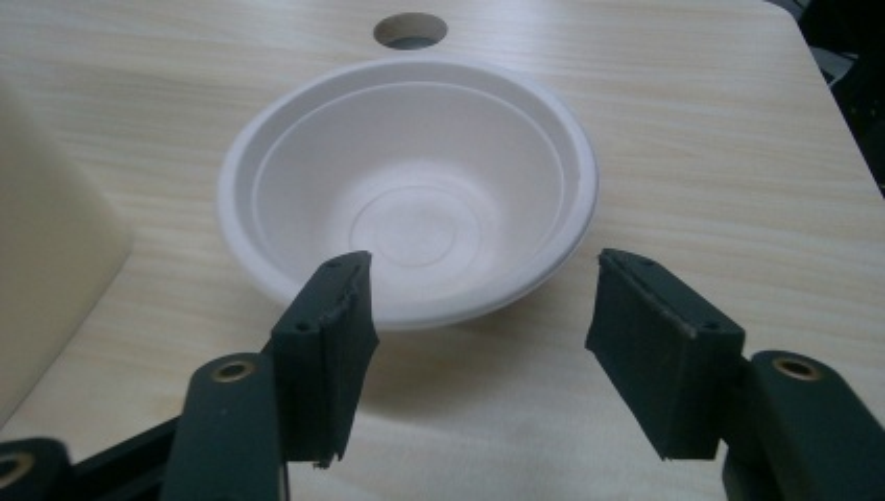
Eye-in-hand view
(1) Determine the physical width of the white bowl at 412,188.
Solution: 0.141m
